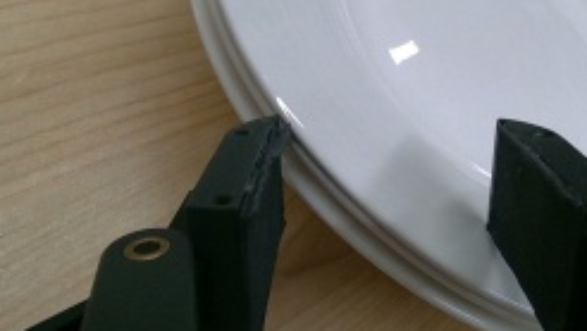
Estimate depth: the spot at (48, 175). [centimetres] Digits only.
13.3
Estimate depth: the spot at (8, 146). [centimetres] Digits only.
13.4
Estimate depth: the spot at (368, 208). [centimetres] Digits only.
9.4
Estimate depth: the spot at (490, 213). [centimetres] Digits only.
9.8
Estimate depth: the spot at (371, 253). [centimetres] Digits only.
10.0
